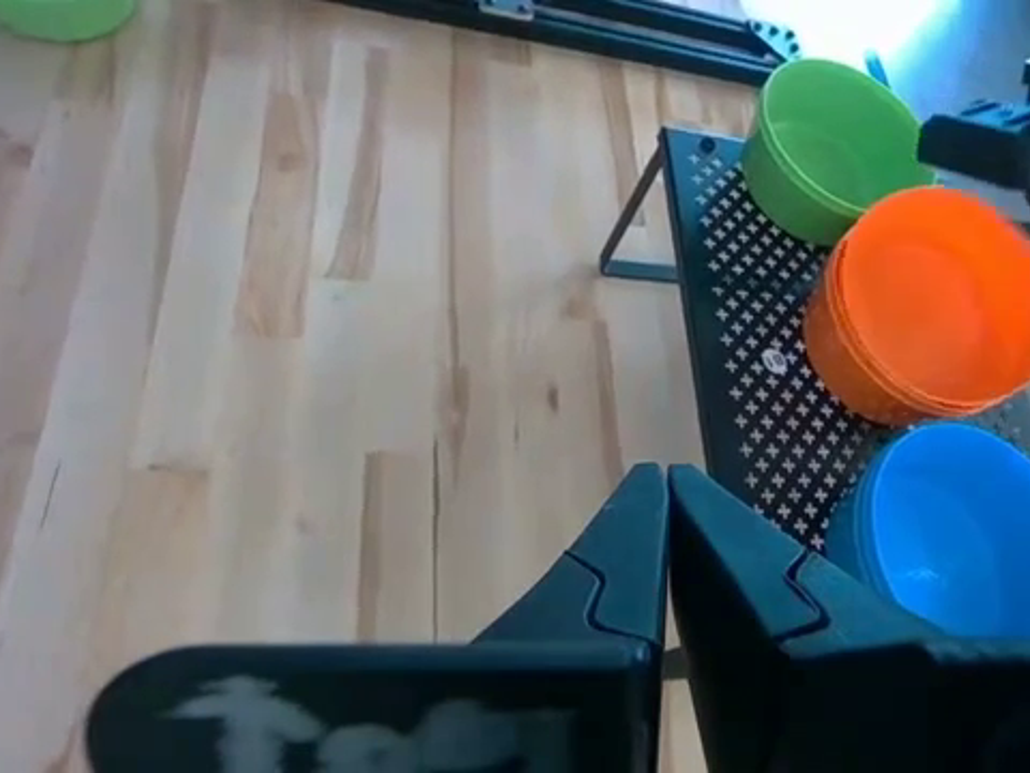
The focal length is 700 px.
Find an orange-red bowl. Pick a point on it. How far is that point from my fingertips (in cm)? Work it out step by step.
Where the fingertips would meet: at (680, 505), depth ≈ 10.9 cm
Orange-red bowl: at (936, 301), depth ≈ 41.2 cm
Ahead = object depth − fingertip depth = 41.2 − 10.9 = 30.3 cm
Right of the fingertips ≈ 18.2 cm
Down from the fingertips ≈ -6.9 cm
Straight-line distance = √(ahead² + right² + down²) = √(30.3² + 18.2² + (-6.9)²) = 36.0 cm
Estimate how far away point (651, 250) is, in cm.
59.9
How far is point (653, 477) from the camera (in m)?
0.10
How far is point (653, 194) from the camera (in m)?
0.63
